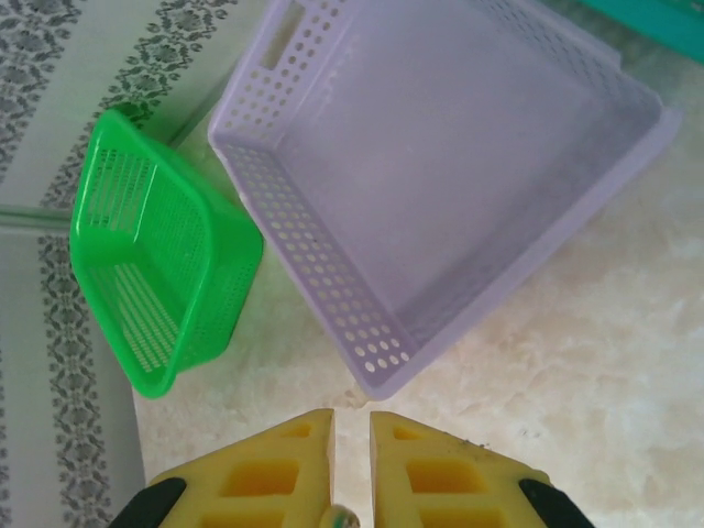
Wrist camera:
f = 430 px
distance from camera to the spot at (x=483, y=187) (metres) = 0.344
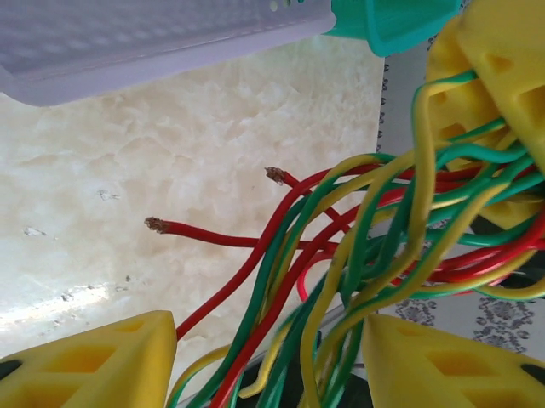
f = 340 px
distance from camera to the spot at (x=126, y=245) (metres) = 0.264
